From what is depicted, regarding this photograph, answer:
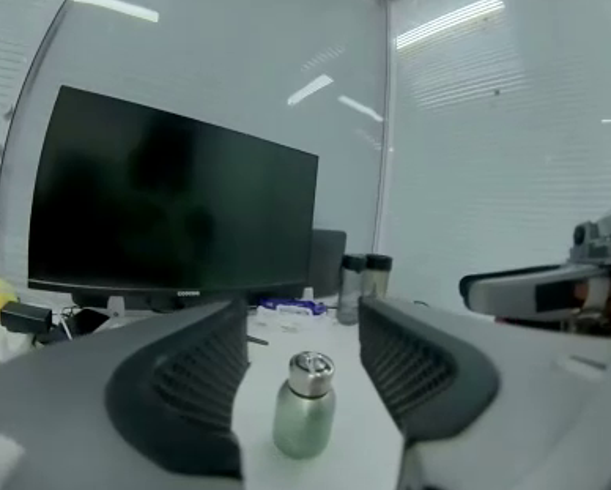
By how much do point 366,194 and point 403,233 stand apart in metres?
0.23

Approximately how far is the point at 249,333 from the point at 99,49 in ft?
2.58

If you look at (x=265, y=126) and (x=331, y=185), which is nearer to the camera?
(x=265, y=126)

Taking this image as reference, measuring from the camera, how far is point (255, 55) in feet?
1.85

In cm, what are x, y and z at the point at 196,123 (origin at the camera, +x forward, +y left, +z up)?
(40.5, 22.3, 23.4)

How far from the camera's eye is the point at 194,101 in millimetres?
507

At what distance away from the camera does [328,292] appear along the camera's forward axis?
2.821ft

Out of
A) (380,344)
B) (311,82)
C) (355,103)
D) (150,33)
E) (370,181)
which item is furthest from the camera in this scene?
(370,181)

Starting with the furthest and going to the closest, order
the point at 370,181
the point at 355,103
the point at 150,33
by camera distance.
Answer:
the point at 370,181
the point at 355,103
the point at 150,33

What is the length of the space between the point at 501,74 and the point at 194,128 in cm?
99.0

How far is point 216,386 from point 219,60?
0.73 metres

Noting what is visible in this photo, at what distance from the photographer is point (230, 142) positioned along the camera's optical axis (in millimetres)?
459

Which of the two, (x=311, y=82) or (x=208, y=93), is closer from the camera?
(x=208, y=93)

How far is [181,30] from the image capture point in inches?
16.73

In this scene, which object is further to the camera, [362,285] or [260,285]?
[362,285]

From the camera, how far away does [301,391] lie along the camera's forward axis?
25.9 cm

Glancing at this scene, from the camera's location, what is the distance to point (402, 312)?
98 millimetres

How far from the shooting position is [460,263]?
759 mm

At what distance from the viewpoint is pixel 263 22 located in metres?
0.54

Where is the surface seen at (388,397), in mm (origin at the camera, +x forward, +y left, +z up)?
(104, -37, -72)

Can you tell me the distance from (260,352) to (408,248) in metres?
0.69

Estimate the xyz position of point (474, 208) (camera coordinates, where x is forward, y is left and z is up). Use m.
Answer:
(0.705, -0.575, 0.098)

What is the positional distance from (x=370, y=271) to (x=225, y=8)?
0.94 m
